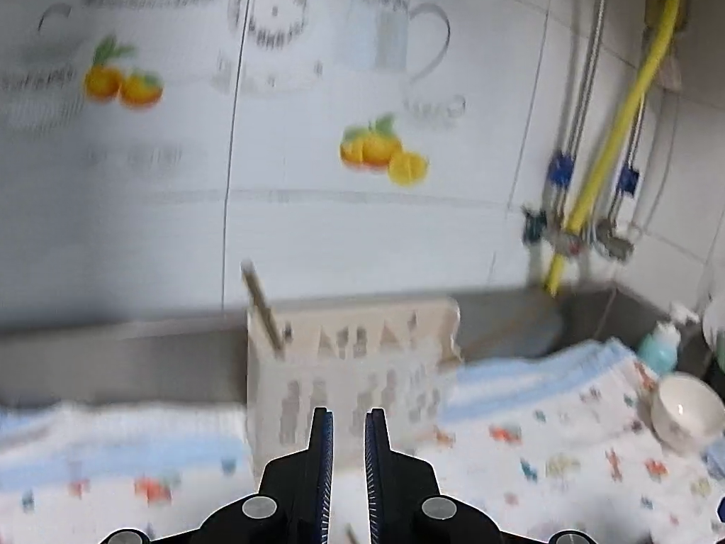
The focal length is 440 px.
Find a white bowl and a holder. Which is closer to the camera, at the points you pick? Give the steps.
White bowl: at (687, 413), depth ≈ 48.8 cm
Holder: at (351, 378), depth ≈ 33.3 cm
Compare the depths: 33.3 < 48.8
Closer: holder
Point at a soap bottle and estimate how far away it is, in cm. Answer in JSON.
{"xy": [660, 345], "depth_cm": 53.6}
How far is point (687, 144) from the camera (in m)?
0.502
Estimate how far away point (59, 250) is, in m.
0.312
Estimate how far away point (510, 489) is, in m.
0.395
